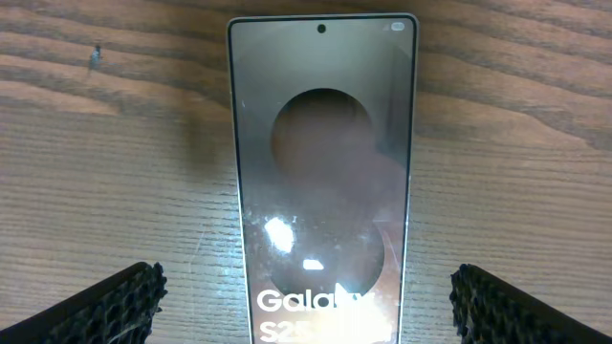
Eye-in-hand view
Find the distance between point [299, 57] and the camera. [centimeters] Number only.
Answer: 12.6
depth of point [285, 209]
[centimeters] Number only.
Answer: 14.1
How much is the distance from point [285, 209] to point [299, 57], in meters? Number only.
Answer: 0.066
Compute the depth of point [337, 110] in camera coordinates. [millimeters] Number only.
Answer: 131
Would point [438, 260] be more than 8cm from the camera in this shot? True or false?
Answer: True
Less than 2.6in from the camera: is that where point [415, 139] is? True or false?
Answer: False
